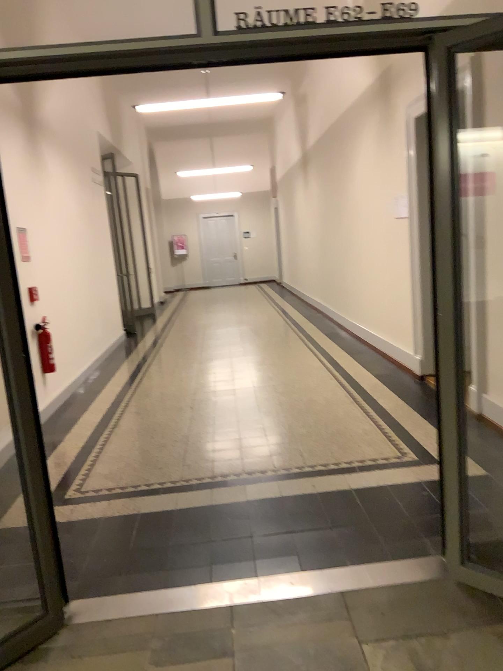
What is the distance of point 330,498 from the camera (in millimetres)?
3102

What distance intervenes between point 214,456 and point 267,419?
0.76 meters

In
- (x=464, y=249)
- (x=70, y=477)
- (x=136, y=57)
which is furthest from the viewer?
(x=464, y=249)

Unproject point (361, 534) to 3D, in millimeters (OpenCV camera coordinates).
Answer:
(538, 999, 2697)

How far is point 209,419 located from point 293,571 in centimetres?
224

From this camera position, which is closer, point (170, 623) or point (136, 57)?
point (136, 57)

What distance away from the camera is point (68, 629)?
86.7 inches

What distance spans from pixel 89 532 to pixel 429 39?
9.13ft

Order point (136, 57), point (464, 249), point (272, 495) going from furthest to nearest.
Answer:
point (464, 249), point (272, 495), point (136, 57)

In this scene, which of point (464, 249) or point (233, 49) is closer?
point (233, 49)

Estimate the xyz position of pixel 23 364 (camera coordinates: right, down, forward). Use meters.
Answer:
(-0.84, 0.13, 2.07)

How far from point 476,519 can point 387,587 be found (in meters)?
0.50

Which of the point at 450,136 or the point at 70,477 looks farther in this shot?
the point at 70,477

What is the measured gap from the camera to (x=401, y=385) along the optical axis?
4961 millimetres

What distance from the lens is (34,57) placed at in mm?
1983

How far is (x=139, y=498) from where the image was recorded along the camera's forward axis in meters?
3.26

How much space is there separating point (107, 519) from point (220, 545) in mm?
734

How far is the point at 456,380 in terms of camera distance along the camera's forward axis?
2.16 m

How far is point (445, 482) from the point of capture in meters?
2.23

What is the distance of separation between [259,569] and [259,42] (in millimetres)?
2158

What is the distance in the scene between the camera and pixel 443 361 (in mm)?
2170

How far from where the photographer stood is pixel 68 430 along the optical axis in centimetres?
456

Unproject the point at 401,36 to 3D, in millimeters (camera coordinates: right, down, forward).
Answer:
(552, -1069, 2045)
